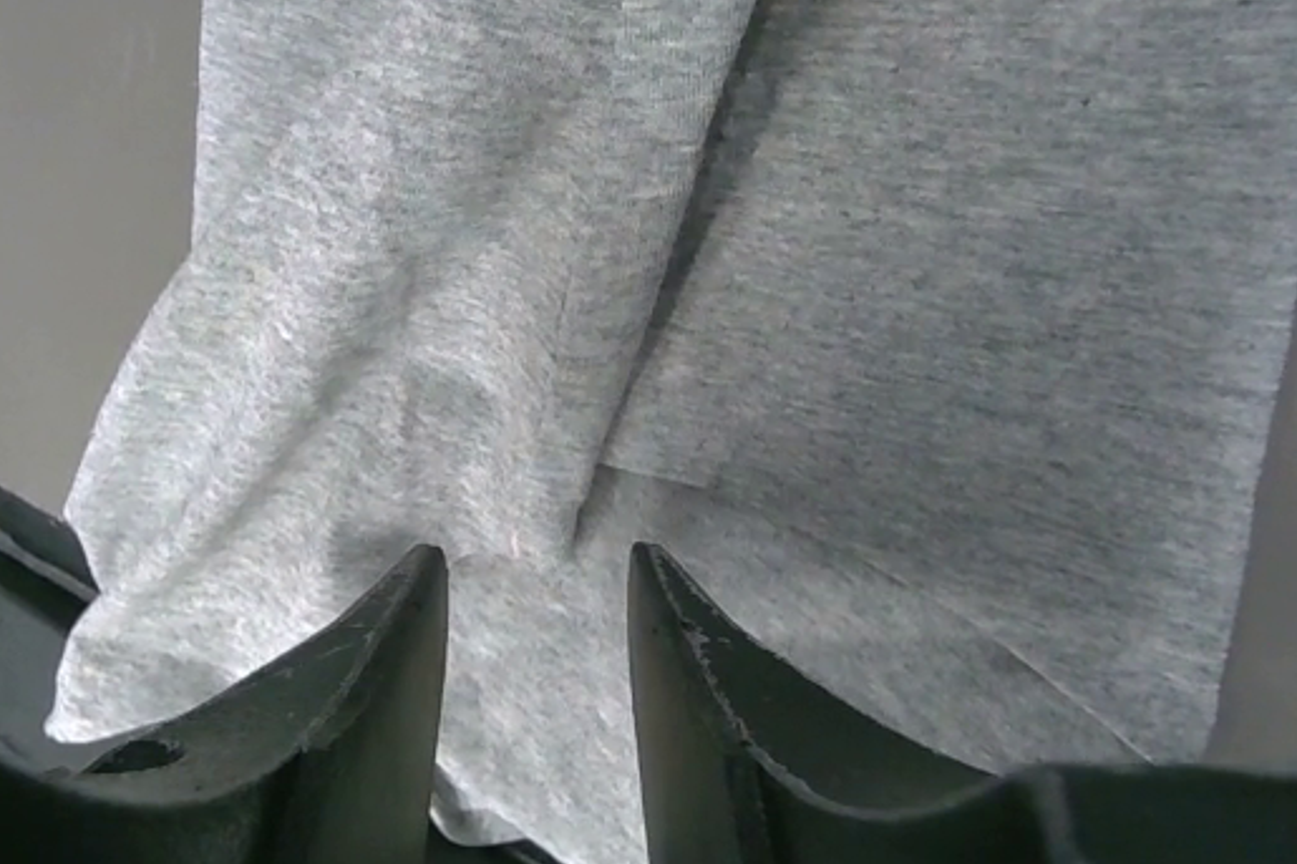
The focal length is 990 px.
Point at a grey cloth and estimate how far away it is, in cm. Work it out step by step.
Pixel: (855, 270)
Edges: (196, 242), (1258, 466)
Apparent span = sqrt((1258 - 196)^2 + (466 - 242)^2) = 1085 px
Real span ≈ 15.3 cm
Distance = focal length * real span / apparent span = 990 * 15.3 / 1085 = 14.0 cm
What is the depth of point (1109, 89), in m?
0.108
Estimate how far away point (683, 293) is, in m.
0.146
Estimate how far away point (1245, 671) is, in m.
0.115
